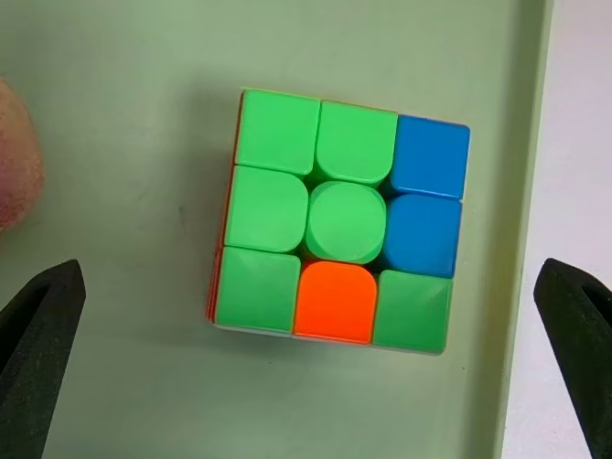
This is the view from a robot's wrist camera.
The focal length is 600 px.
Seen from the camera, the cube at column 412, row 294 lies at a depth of fourteen centimetres.
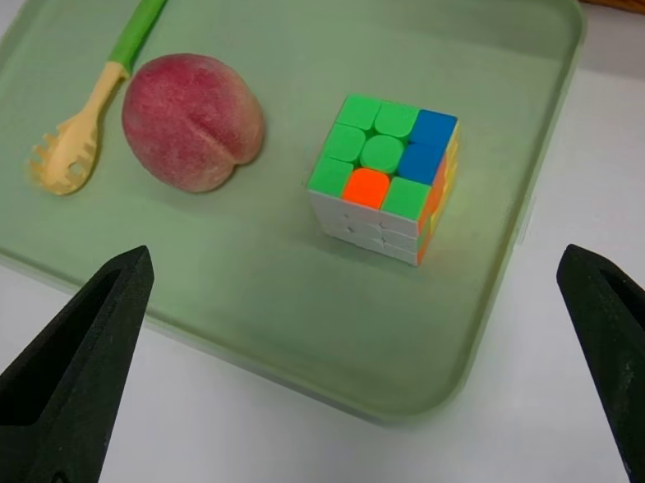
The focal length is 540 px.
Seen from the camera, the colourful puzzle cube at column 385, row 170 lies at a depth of twenty-four centimetres.
